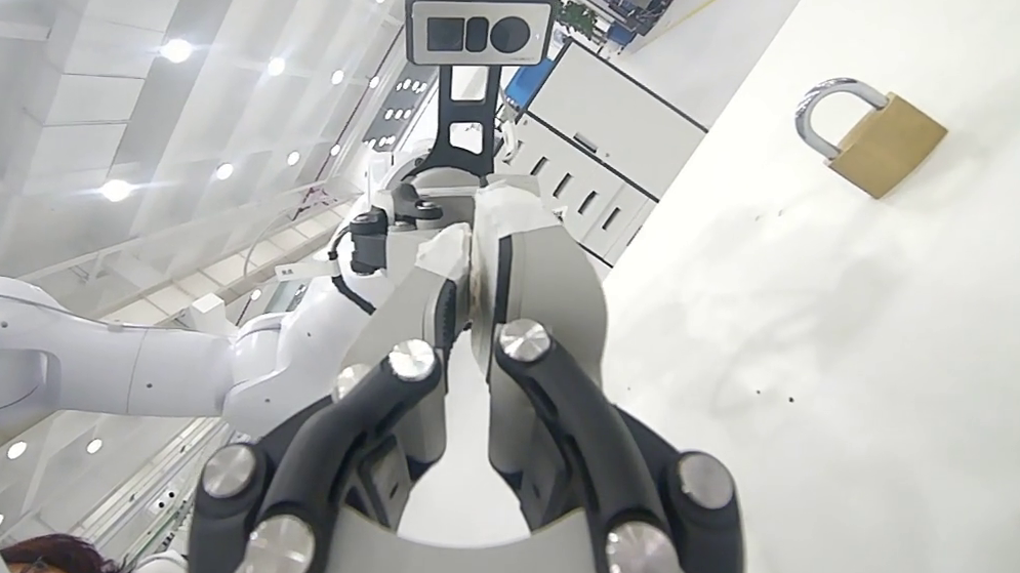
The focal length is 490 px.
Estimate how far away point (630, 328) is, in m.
0.424
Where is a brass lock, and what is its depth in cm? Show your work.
Position in the image: (886, 146)
Edges: (835, 172), (890, 93)
Size in pixels = sqrt((890 - 835)^2 + (172 - 93)^2) = 96 px
Real size: about 4.4 cm
Distance = focal length * real size / size in pixels = 490 * 4.4 / 96 = 22.5 cm
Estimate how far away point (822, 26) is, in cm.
41.2
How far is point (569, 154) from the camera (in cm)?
201.8
